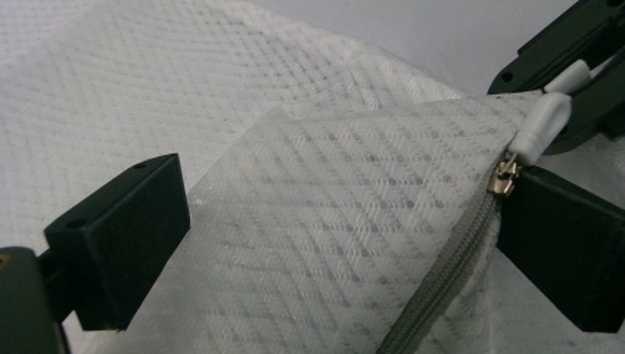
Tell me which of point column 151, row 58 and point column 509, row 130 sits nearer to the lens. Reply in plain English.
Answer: point column 509, row 130
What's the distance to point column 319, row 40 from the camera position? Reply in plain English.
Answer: It's about 17.3 cm away.
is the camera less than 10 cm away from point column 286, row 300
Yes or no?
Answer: Yes
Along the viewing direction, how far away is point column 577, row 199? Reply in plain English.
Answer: Maybe 6.2 cm.
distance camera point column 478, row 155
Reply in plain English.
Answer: Roughly 7.6 cm.
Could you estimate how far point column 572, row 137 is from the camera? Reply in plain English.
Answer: Close to 9.2 cm.
